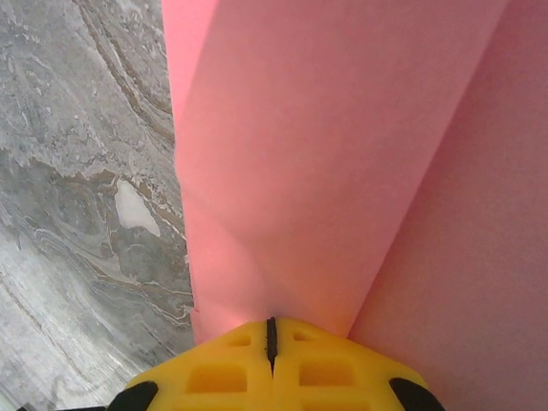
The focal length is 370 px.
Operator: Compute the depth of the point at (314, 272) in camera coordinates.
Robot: approximately 8.0 centimetres
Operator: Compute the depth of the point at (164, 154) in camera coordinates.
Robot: approximately 9.6 centimetres
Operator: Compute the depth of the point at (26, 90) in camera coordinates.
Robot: approximately 12.9 centimetres
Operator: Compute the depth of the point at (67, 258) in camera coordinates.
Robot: approximately 16.7 centimetres
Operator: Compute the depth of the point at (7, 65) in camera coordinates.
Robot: approximately 13.1 centimetres
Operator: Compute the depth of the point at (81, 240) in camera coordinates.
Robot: approximately 15.0 centimetres
